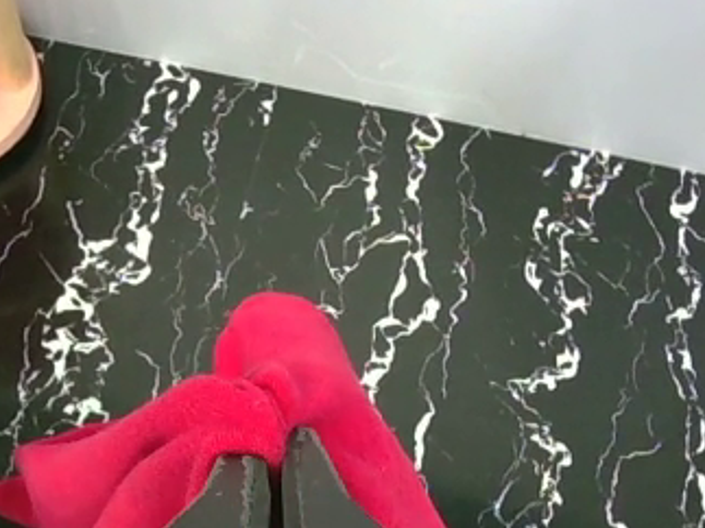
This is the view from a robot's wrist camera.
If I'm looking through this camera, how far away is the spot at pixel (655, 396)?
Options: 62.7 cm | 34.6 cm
62.7 cm
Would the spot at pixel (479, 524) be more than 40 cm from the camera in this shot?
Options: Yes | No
Yes
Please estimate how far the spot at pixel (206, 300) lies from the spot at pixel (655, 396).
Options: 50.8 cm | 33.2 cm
33.2 cm
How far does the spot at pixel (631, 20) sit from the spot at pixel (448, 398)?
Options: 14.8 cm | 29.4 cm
29.4 cm
